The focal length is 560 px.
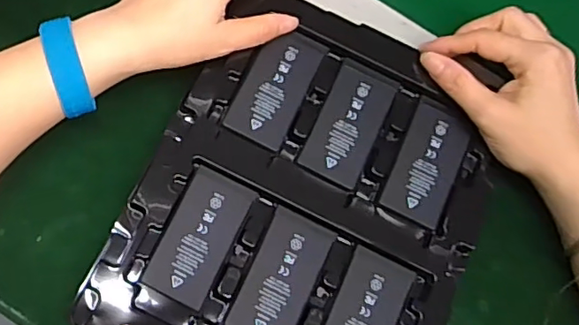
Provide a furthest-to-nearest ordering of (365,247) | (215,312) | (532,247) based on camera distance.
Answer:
(532,247), (365,247), (215,312)

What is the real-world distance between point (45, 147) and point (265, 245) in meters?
0.159

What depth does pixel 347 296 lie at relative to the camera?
0.371 meters

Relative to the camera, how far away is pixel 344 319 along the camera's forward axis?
1.202 feet

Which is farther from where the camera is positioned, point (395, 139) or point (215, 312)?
point (395, 139)

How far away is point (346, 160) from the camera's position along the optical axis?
0.396 meters

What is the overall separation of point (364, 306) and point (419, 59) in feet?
0.581

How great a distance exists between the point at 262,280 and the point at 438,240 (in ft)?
0.402

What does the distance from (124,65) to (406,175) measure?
0.204 m

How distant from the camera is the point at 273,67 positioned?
400 mm

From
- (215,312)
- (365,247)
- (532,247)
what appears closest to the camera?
(215,312)

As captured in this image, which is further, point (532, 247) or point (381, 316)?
point (532, 247)

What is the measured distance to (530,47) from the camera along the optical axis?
397 mm

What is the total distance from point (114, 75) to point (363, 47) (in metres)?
0.182

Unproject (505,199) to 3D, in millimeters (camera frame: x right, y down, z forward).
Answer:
(145, 27, 419)

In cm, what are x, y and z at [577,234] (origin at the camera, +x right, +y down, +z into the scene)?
(18.2, 4.8, 39.8)

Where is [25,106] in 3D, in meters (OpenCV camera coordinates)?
(-0.157, -0.034, 0.313)

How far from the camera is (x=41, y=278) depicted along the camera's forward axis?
333 millimetres

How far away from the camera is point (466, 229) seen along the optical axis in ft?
1.331

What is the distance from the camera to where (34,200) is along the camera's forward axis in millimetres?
341

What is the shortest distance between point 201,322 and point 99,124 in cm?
14.7

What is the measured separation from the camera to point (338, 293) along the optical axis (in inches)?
14.59

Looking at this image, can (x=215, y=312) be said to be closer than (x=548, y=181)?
Yes
